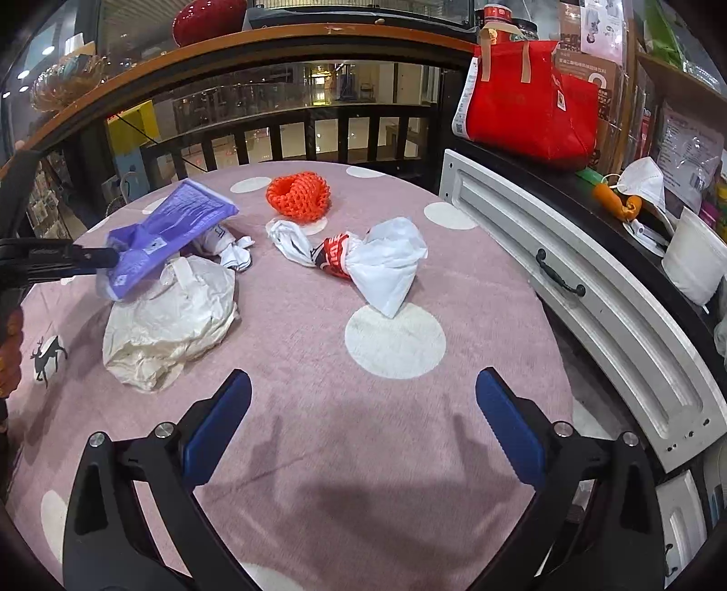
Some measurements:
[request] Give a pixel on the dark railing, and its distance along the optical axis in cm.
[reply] (318, 132), 100 cm
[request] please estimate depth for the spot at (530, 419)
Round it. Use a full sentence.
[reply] Measured from the camera, the spot at (530, 419) is 7 cm away.
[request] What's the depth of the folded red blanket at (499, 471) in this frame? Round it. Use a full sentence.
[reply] I don't see any folded red blanket in this image.
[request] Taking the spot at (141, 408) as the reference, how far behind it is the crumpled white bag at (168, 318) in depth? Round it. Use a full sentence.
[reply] Along the optical axis, the crumpled white bag at (168, 318) lies beyond the spot at (141, 408) by 3 cm.
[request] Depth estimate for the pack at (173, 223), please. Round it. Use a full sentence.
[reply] From where the picture was taken, the pack at (173, 223) is about 23 cm away.
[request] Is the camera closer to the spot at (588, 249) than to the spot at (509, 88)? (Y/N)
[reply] Y
